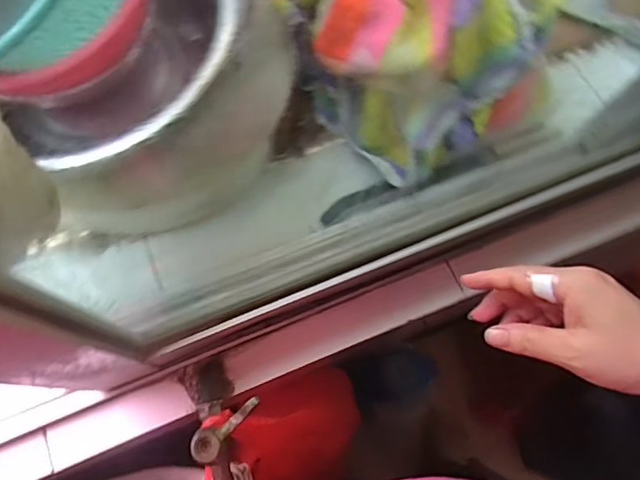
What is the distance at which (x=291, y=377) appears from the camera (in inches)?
28.40

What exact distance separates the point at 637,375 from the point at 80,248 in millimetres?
528

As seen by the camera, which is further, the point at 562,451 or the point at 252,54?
the point at 562,451

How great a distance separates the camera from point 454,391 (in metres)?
1.371

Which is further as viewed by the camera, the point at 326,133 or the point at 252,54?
the point at 326,133

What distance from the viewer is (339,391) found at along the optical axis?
2.417 feet

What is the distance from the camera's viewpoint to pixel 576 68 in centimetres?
72.2

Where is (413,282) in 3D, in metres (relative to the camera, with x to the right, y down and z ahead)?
(0.100, 0.045, 0.563)

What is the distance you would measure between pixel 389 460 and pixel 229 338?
728 mm

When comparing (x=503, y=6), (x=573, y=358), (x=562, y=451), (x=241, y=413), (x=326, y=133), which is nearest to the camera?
(x=573, y=358)

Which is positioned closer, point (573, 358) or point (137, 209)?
point (573, 358)

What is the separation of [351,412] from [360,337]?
212 mm

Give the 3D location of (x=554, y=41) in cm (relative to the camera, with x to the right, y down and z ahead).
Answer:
(34.5, -29.4, 76.3)

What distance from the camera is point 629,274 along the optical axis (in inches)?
40.82

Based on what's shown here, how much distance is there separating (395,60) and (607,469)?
1155mm

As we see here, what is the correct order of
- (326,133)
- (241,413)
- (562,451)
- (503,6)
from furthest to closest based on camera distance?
(562,451) → (326,133) → (503,6) → (241,413)

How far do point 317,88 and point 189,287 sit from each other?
10.92 inches

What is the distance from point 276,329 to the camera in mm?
554

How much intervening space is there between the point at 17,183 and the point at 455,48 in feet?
1.481

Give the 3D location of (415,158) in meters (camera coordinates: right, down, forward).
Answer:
(0.106, -0.092, 0.580)

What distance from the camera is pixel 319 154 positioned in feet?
2.040

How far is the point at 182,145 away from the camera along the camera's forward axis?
1.799 feet

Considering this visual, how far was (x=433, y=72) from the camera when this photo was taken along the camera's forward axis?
542 millimetres
